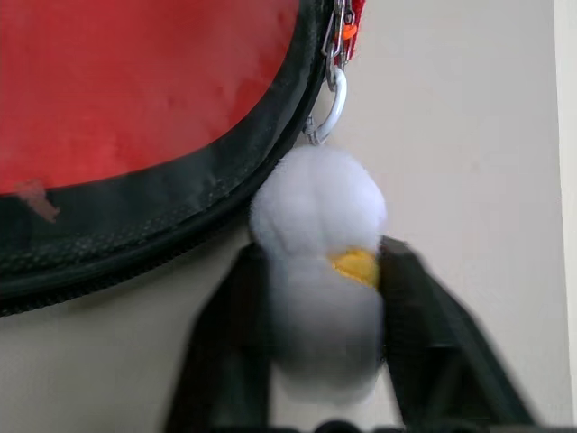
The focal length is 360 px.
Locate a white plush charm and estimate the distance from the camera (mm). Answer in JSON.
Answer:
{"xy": [317, 262], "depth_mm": 79}

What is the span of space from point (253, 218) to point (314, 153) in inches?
0.86

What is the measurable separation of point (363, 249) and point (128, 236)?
0.170 ft

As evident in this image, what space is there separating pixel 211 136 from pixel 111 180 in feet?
0.092

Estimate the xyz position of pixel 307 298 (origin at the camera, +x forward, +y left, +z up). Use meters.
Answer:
(0.076, -0.005, -0.018)

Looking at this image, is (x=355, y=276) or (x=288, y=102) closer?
(x=355, y=276)

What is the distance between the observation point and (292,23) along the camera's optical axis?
11.4 centimetres

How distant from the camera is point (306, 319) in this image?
0.076 metres

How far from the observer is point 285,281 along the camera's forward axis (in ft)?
0.258

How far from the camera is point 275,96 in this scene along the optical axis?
10.8cm

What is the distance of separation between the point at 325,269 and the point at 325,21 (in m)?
0.089

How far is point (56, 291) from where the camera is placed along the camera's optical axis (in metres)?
0.070

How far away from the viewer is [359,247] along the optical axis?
0.080m

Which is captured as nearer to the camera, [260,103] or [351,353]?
[351,353]

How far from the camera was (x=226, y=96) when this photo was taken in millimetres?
99

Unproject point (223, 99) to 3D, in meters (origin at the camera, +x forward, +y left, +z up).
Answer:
(0.098, 0.016, 0.032)

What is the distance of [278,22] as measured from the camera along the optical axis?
4.38 inches
